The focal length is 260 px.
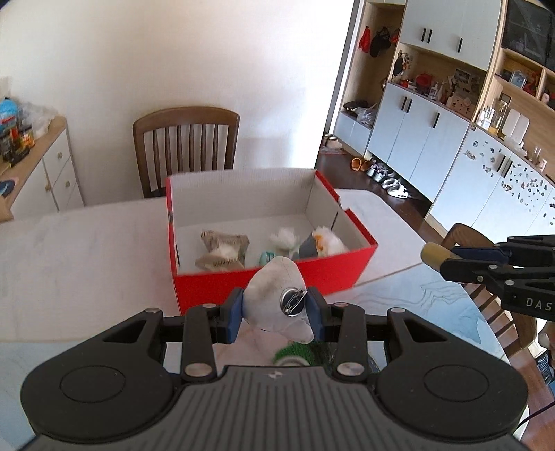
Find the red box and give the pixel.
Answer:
[231, 286]

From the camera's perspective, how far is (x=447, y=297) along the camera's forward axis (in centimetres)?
43.8

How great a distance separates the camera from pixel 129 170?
1066 millimetres

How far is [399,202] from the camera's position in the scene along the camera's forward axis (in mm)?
2271

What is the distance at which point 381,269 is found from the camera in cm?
47.4

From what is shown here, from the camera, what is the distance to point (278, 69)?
1024mm

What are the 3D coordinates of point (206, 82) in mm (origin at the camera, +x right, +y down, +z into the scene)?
(-290, -638, 950)

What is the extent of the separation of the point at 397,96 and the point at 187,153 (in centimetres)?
208.5

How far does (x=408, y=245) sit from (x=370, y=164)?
2291 mm

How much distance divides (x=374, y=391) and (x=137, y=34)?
1.159 metres

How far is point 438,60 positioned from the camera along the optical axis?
5.758ft

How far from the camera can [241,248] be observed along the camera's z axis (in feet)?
1.349

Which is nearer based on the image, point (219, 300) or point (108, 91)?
point (219, 300)

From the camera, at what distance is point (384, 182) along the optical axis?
2.390m

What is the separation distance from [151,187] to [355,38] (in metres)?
2.761

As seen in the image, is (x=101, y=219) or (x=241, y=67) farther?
(x=241, y=67)

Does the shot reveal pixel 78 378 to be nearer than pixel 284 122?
Yes

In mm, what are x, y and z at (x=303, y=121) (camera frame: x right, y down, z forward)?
(154, -578, 1271)

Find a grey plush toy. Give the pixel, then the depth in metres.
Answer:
[277,295], 0.144 metres
